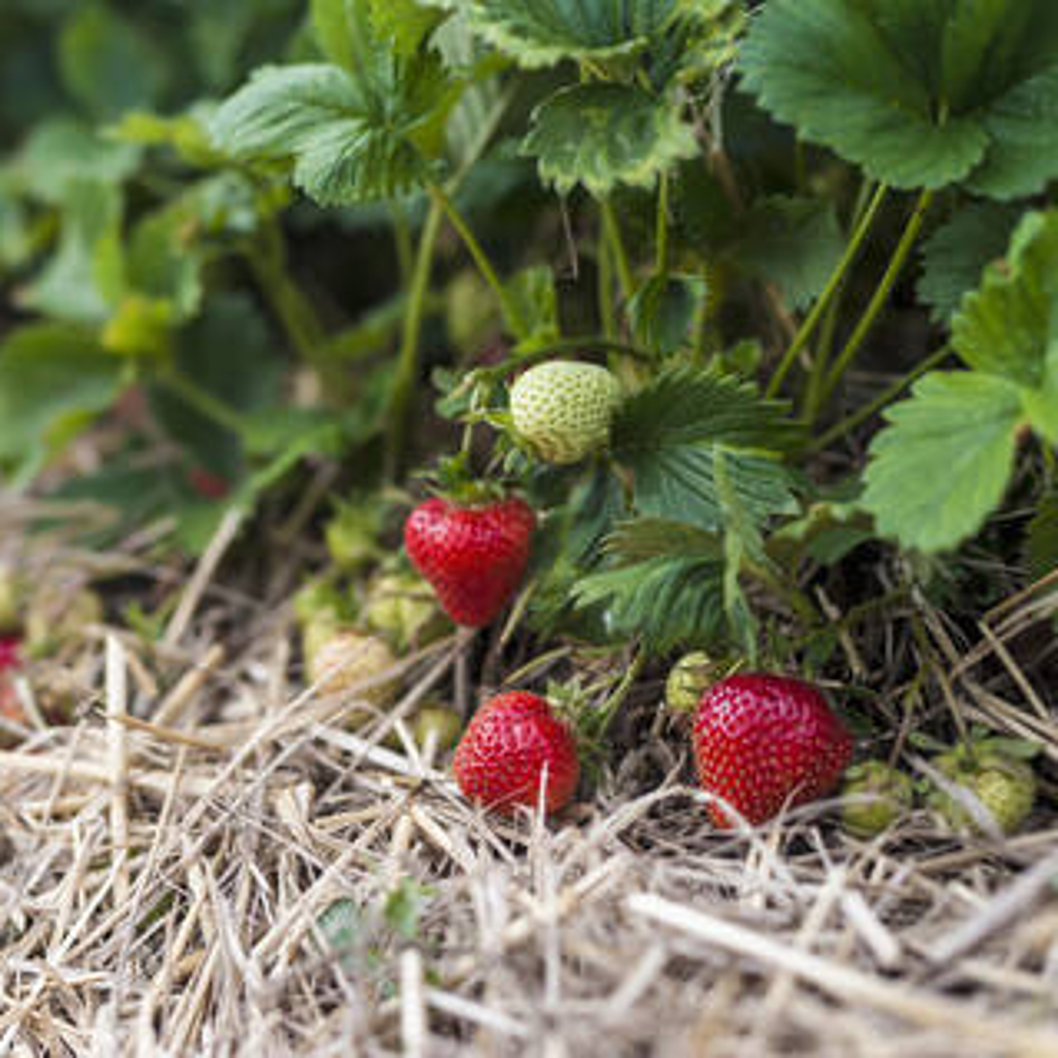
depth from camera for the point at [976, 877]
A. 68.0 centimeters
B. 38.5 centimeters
B. 38.5 centimeters
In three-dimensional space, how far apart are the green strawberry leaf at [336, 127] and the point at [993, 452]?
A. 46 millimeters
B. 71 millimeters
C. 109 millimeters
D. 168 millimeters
D. 168 millimeters
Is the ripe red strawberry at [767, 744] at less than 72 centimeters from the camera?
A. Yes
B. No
A. Yes
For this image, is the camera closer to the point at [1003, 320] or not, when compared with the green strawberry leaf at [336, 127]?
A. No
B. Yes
B. Yes
